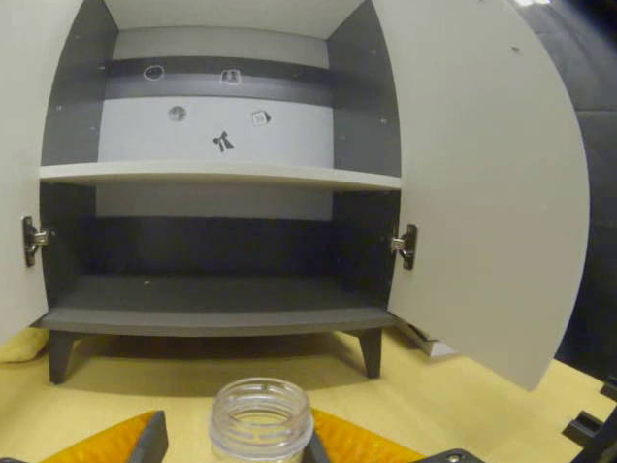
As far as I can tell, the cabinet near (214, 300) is 434 mm from the camera.
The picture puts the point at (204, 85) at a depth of 576 mm.
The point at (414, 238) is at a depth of 396 mm.
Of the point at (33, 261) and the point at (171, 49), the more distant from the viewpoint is the point at (171, 49).
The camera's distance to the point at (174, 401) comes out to 333 mm.
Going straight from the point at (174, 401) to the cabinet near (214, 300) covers 182 mm.
